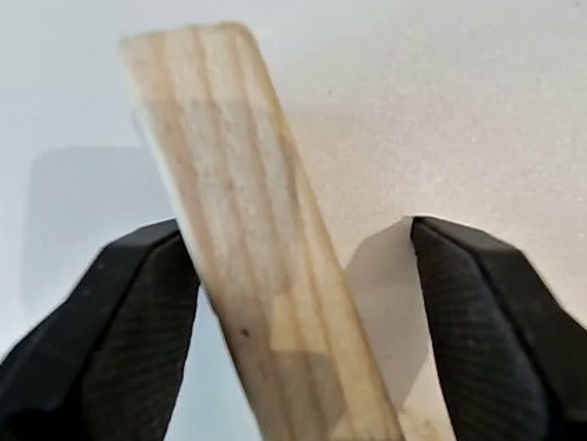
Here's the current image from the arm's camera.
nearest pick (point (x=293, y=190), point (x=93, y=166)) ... Point (x=293, y=190).
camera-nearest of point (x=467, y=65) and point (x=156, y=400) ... Point (x=156, y=400).
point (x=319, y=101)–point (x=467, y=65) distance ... 39 millimeters.
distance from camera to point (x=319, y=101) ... 106 millimeters.
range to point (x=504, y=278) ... 65 millimeters.
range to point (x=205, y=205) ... 78 millimeters.
